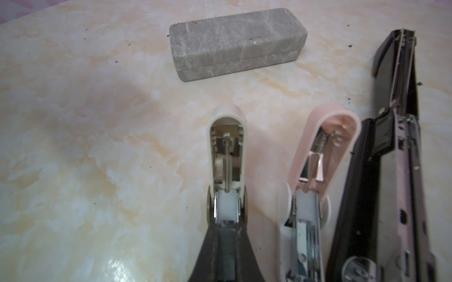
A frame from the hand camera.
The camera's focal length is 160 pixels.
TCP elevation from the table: 27 mm
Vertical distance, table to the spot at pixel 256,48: 27 mm
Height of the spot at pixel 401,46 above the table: 29 mm
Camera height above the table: 134 mm
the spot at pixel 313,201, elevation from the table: 22 mm
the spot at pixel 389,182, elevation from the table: 26 mm
